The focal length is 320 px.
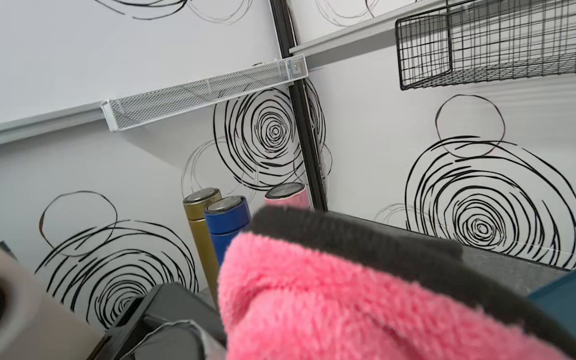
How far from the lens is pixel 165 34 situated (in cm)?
66.7

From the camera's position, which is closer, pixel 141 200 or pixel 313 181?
pixel 141 200

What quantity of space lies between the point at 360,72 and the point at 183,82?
39.5 cm

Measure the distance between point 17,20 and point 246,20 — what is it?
0.445m

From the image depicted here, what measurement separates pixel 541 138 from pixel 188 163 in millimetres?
669

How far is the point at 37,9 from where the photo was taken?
53.6 centimetres

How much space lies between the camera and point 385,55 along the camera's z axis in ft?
2.213

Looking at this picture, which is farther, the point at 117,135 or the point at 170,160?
the point at 170,160

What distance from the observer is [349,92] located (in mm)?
779

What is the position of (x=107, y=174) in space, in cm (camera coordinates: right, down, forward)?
(-35.4, -1.1, 62.3)

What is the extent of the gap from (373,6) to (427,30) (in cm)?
13.1

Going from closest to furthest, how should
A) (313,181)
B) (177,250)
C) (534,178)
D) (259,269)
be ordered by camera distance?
1. (259,269)
2. (534,178)
3. (177,250)
4. (313,181)

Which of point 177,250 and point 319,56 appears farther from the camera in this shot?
point 319,56

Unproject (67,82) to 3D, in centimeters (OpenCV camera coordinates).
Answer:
(-39.5, -16.4, 57.1)

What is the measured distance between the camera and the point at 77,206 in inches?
23.54

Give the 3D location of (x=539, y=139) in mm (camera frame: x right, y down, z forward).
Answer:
(404, -62, 510)

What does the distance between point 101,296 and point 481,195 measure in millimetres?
764

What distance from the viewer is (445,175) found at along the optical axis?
2.143 feet

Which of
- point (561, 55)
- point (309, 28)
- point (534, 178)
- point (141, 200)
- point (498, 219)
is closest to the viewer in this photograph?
point (561, 55)

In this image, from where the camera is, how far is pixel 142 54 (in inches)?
25.38

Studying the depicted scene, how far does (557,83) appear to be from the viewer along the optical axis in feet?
1.544

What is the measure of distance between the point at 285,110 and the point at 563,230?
63.1cm

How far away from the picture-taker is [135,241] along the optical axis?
2.186 feet
